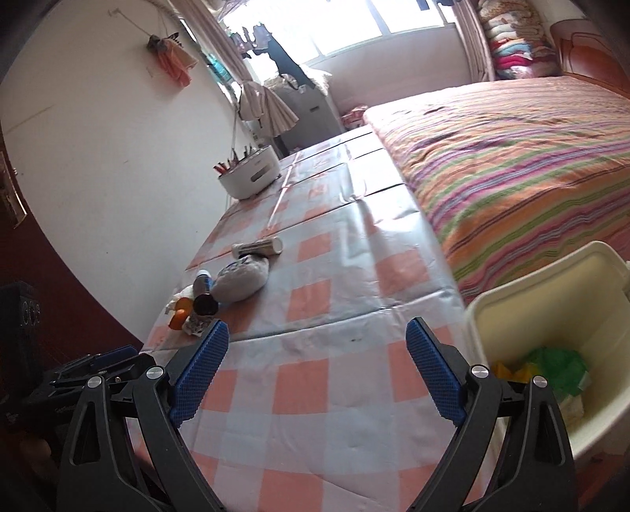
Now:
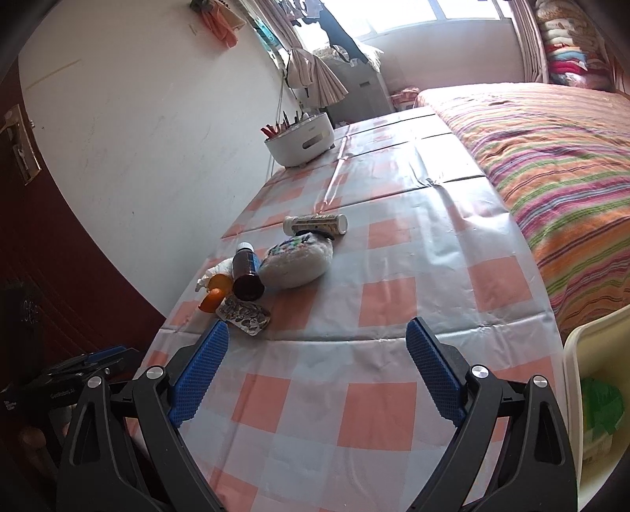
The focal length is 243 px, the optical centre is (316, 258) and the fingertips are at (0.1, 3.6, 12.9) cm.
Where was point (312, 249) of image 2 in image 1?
[248, 267]
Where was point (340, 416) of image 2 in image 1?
[273, 391]
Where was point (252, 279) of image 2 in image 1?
[207, 297]
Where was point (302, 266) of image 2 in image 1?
[242, 282]
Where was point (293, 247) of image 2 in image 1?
[235, 267]
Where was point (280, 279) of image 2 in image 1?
[228, 295]
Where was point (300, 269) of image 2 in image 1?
[242, 284]
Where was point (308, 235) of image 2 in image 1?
[247, 257]
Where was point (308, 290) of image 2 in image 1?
[250, 301]
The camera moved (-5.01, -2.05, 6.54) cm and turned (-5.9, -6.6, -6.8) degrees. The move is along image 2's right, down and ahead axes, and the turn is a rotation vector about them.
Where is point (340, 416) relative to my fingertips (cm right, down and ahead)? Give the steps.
Same point in image 1: (273, 391)
Lens distortion: too large to triangulate
Estimated depth ≈ 16.0 cm
Right of the camera ≈ 1.9 cm
Down from the camera ≈ 12.4 cm
Offset = (right, down, depth) - fingertips = (1.9, 12.4, 16.0) - (0.1, 3.6, 12.9) = (1.8, 8.8, 3.1) cm
Between the fingers? no
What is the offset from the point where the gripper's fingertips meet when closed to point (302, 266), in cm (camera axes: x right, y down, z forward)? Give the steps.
Same point in image 1: (242, 282)
Lens distortion: too large to triangulate
Estimated depth ≈ 27.0 cm
Right of the camera = (x - centre x) × depth / focal length = (302 - 316) × 27.0 / 243 = -1.6 cm
Down from the camera = (y - centre y) × depth / focal length = (266 - 258) × 27.0 / 243 = 0.9 cm
Offset = (right, down, depth) - fingertips = (-1.6, 0.9, 27.0) - (0.1, 3.6, 12.9) = (-1.7, -2.7, 14.1) cm
Between the fingers? no
